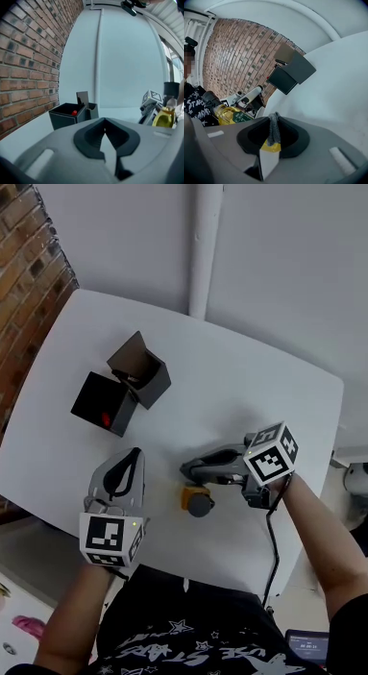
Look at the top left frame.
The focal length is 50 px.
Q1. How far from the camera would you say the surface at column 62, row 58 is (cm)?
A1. 49.6 cm

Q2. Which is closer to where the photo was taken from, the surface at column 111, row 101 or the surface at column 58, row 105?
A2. the surface at column 111, row 101

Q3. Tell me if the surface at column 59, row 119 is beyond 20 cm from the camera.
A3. no

